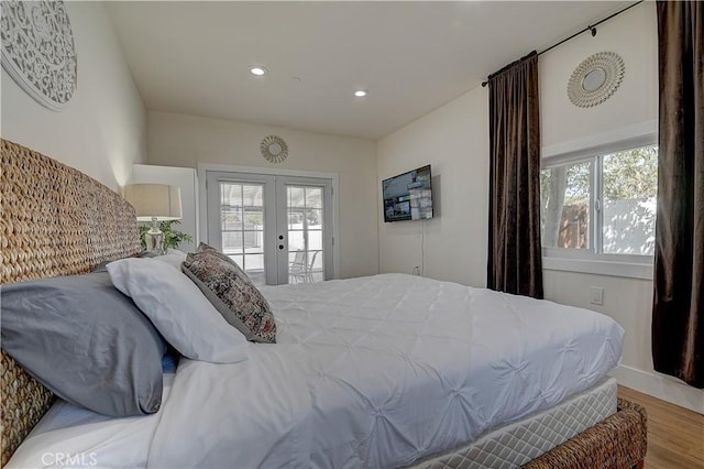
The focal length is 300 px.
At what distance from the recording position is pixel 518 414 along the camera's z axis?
1096 millimetres

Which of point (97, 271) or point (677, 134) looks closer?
point (97, 271)

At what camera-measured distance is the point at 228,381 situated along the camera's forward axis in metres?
0.86

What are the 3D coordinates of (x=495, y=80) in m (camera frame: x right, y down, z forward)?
(1.43, -1.53, 3.03)

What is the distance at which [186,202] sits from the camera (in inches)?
120

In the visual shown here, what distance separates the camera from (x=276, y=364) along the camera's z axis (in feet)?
3.19

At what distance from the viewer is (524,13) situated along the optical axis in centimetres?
223

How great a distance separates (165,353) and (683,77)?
3.08m

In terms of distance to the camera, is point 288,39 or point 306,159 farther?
point 306,159

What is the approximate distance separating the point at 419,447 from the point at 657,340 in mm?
2090

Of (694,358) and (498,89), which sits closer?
(694,358)

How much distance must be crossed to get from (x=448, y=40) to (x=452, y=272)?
2421 millimetres

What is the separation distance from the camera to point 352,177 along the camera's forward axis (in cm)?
498

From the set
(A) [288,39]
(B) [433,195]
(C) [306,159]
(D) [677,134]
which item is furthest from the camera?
(C) [306,159]

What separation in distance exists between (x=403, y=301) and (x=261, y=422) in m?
1.24

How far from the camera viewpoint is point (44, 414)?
2.48 feet

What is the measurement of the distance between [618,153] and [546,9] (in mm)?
1199

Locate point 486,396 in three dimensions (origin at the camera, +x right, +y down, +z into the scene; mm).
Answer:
(457, 551, 1032)

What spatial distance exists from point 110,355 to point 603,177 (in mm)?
3192

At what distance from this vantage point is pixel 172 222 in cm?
308

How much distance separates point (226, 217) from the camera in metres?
4.20

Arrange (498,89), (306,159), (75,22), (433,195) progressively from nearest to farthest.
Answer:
(75,22), (498,89), (433,195), (306,159)

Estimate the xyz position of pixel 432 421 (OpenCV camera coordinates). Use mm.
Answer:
(248, 572, 934)
